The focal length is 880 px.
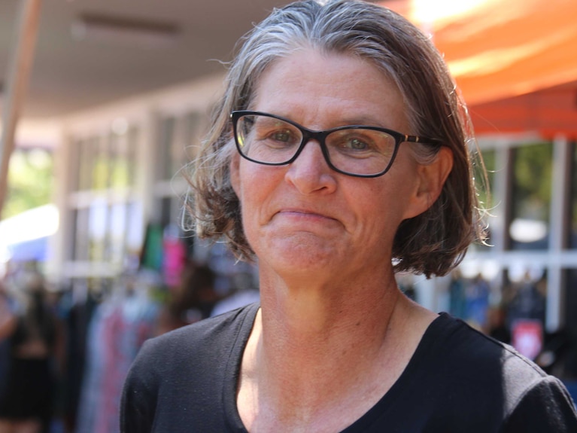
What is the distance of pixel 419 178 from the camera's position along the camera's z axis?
5.14 feet

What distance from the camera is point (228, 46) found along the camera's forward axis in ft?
30.1

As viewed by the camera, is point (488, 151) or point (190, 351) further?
point (488, 151)

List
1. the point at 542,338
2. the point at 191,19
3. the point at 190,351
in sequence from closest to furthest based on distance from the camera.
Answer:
the point at 190,351 < the point at 542,338 < the point at 191,19

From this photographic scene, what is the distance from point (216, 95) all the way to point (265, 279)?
1.02m

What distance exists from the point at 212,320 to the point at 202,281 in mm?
4481

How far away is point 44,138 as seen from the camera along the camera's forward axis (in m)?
16.6

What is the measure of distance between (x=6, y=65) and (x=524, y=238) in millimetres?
6857

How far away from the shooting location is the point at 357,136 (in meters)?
1.44

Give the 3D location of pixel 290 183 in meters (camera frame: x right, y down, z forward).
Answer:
(0.00, -0.05, 1.44)

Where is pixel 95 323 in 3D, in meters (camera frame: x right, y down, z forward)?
(-1.98, 1.10, 9.06)

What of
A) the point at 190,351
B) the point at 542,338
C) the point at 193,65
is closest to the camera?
the point at 190,351

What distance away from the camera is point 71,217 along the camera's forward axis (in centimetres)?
1506

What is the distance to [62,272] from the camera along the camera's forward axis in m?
15.0

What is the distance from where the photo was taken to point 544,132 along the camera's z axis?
4.31 meters

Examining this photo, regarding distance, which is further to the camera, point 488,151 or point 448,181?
point 488,151

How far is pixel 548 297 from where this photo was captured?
272 inches

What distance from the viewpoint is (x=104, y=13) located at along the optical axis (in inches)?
320

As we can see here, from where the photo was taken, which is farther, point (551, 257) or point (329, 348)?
point (551, 257)

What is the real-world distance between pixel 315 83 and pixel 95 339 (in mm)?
7427

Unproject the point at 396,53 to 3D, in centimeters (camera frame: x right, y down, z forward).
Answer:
(18, -28, 150)

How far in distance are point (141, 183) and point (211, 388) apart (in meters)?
10.6

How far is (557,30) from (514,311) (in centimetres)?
458
